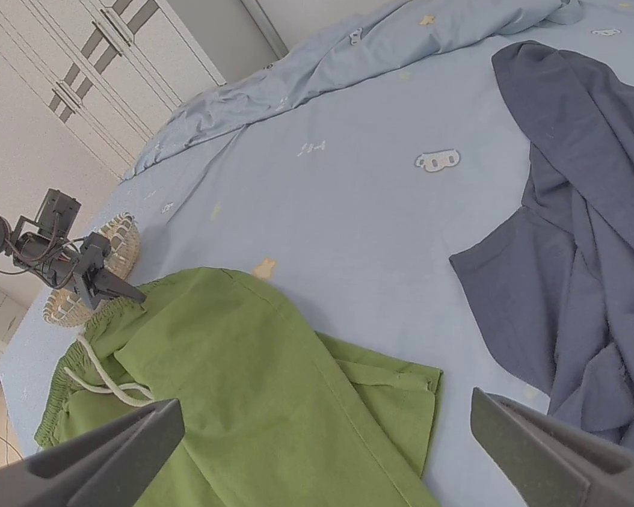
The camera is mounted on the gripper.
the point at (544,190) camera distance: 235 mm.
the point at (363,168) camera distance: 392 mm.
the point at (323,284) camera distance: 305 mm.
